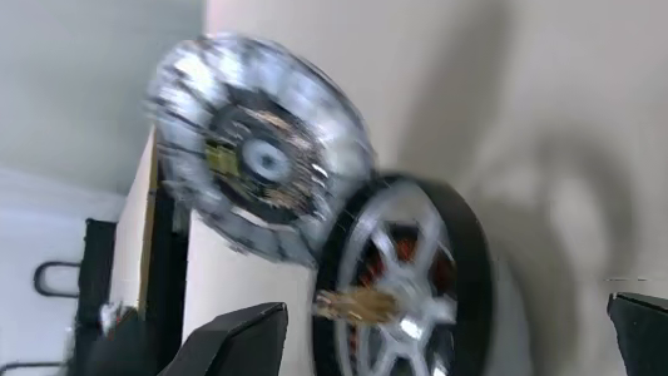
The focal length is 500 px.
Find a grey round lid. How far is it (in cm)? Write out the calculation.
Pixel: (265, 151)
Edge pixels: (154, 79), (344, 201)
Span in pixels = √((344 − 154)² + (201 − 79)²) = 226 px
True span ≈ 8.5 cm
Distance = focal length × true span ÷ span in pixels = 500 × 8.5 ÷ 226 = 18.8 cm
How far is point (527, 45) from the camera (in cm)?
17.5
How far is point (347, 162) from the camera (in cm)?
18.6
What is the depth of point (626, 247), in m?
0.134
